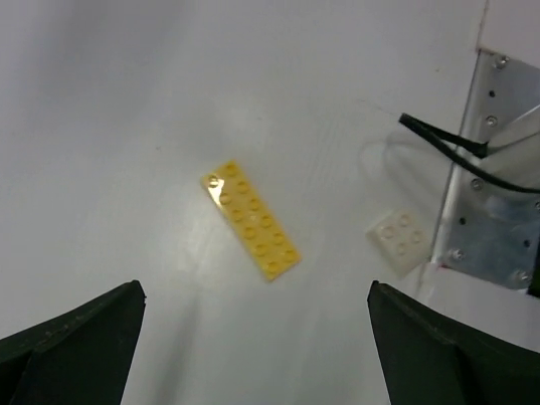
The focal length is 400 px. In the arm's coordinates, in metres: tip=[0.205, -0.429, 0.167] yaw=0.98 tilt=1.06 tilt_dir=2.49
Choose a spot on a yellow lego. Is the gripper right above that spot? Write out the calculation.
Yellow lego: pixel (233, 193)
Where the gripper would land: (241, 302)
Error right in the picture ≈ -0.006 m
Error up in the picture ≈ 0.085 m
Picture right, in the arm's axes = (cos(yaw), sin(yaw)) = (cos(0.98), sin(0.98)) = (0.557, 0.830)
Picture up, in the arm's axes = (-sin(yaw), cos(yaw)) = (-0.830, 0.557)
Move = error right × picture right + error up × picture up = -0.006 × (0.557, 0.830) + 0.085 × (-0.830, 0.557) = (-0.074, 0.042) m
Goal = tip + move = (0.205, -0.429) + (-0.074, 0.042) = (0.131, -0.387) m
Length of the move = √((-0.074)² + 0.042²) = 0.085 m
Lined up (within 0.02 m)? 0.085 ≥ 0.02, so no
